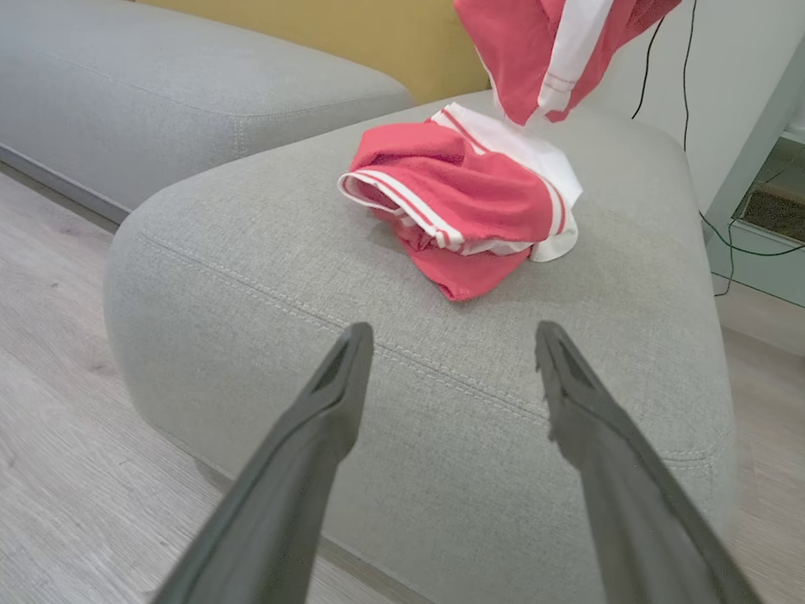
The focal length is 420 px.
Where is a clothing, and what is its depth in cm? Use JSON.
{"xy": [469, 185], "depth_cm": 29.1}
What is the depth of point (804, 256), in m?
1.16
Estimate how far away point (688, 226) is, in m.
0.54
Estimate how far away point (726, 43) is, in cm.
115.5
